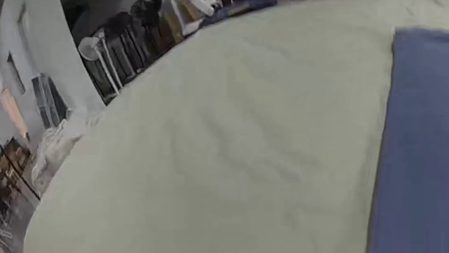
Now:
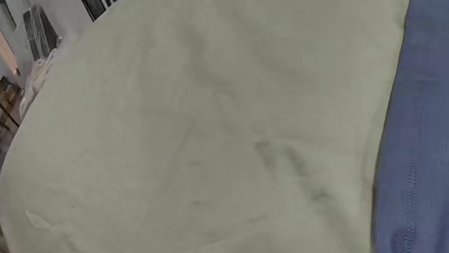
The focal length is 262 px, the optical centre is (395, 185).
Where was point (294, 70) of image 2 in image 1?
[306, 151]
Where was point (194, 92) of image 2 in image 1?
[224, 171]
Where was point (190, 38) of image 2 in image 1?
[212, 123]
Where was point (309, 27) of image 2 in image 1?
[313, 113]
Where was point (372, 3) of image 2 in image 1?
[362, 86]
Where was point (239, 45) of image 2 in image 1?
[257, 131]
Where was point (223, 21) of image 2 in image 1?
[239, 107]
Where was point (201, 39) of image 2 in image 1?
[222, 124]
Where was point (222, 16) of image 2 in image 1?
[238, 103]
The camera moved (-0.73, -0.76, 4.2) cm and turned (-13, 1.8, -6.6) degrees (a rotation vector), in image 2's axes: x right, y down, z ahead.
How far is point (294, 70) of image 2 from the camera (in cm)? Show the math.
Match in image 1: (306, 151)
Lens distortion: too large to triangulate
Depth by eye ≈ 16.3 cm
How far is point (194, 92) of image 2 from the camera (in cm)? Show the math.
Match in image 1: (224, 171)
Lens distortion: too large to triangulate
Depth by eye ≈ 14.9 cm
